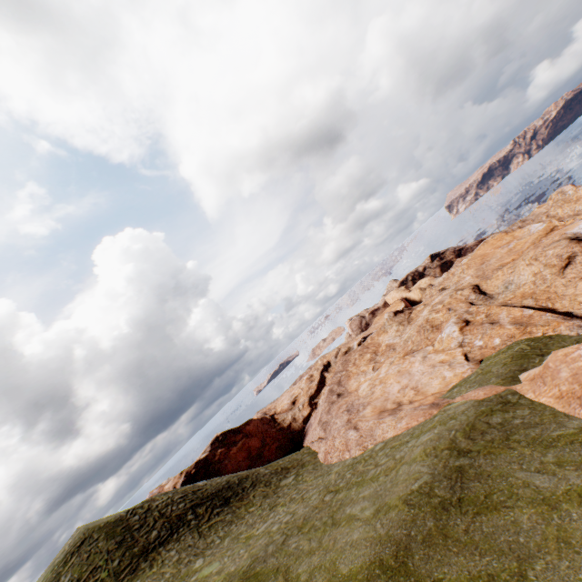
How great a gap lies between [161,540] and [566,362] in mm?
28252

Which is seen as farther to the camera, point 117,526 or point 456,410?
point 117,526

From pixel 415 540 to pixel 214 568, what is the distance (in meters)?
13.5

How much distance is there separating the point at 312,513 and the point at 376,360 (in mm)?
28569

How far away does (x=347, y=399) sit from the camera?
34000mm

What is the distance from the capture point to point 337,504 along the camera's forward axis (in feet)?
50.2

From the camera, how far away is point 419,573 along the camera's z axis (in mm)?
8000

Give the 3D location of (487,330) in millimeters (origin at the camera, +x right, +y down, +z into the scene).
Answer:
(16311, 3277, 24109)

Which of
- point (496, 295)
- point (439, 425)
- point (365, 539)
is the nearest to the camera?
point (365, 539)

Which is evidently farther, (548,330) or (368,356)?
(368,356)

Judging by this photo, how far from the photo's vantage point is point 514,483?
9.43 metres

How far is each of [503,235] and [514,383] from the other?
110 ft

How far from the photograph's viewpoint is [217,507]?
2380 cm

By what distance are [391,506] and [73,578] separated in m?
24.6

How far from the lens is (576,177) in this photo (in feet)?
260

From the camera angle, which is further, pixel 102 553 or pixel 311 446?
pixel 311 446

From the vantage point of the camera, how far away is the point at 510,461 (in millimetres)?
10461

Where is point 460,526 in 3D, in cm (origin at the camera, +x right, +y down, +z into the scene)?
(517, 720, 888)

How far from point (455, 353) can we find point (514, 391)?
10.9m

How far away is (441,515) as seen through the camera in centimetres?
958

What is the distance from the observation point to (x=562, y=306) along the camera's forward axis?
73.9ft

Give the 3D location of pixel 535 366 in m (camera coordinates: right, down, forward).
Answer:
(13.77, 4.23, 16.41)

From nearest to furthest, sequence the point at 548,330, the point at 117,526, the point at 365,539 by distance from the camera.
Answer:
1. the point at 365,539
2. the point at 548,330
3. the point at 117,526
